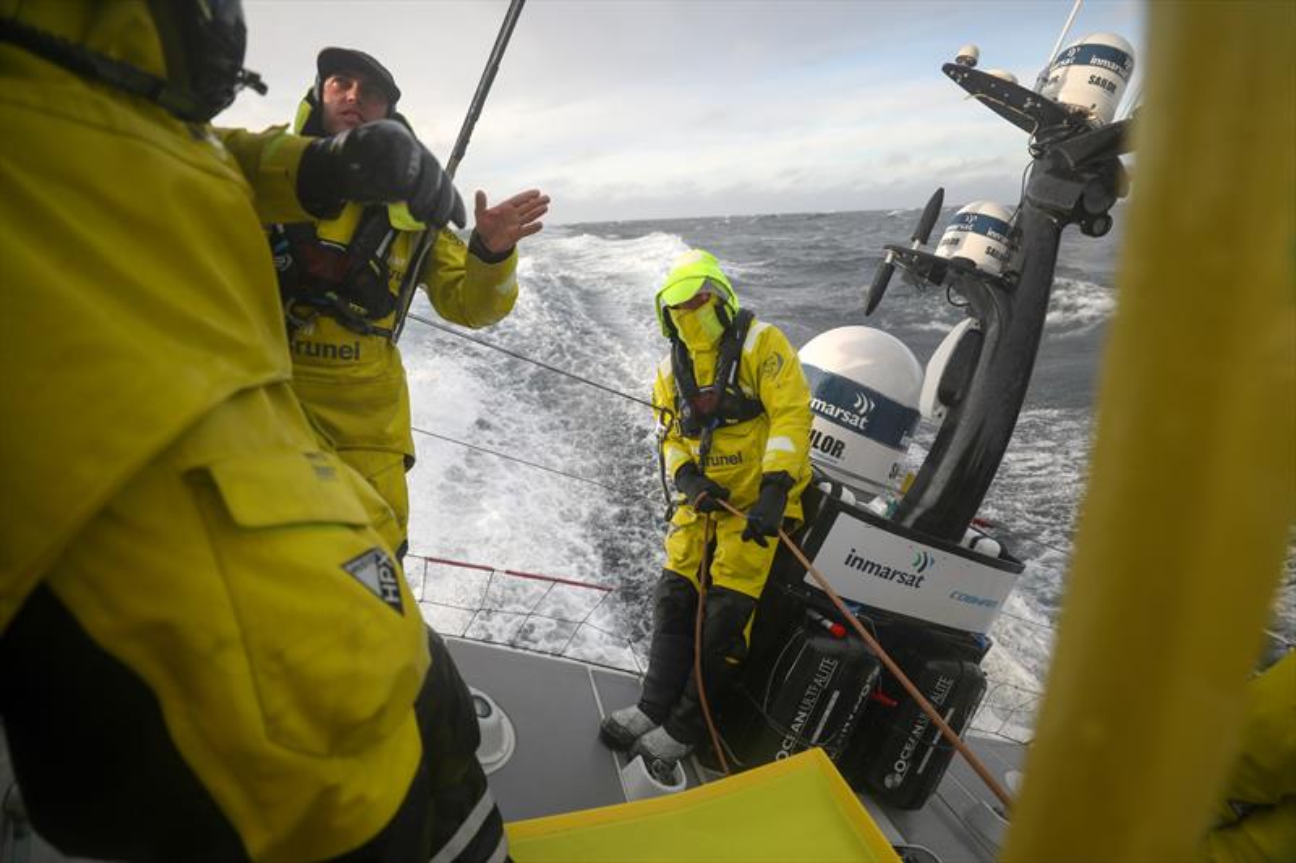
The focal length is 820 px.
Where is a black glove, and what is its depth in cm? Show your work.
Pixel: (376, 175)
Opposite edges: (302, 162), (457, 191)
Size in the image = sqrt((457 - 302)^2 + (191 - 162)^2) = 158 px
Real size ≈ 26.5 cm
Depth = focal length * real size / size in the image = 820 * 26.5 / 158 = 137.5 cm
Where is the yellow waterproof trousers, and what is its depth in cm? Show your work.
Pixel: (360, 412)
Opposite edges: (321, 318), (404, 543)
Size in the image = sqrt((404 - 321)^2 + (543 - 318)^2) = 240 px
Real size ≈ 61.7 cm
Depth = focal length * real size / size in the image = 820 * 61.7 / 240 = 210.8 cm
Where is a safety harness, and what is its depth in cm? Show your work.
Pixel: (337, 276)
Opposite edges: (276, 267), (412, 279)
Size in the image = sqrt((412 - 276)^2 + (279 - 267)^2) = 137 px
Real size ≈ 34.2 cm
Depth = focal length * real size / size in the image = 820 * 34.2 / 137 = 204.7 cm
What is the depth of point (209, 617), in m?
0.937
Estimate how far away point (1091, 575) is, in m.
0.687
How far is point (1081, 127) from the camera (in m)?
3.133
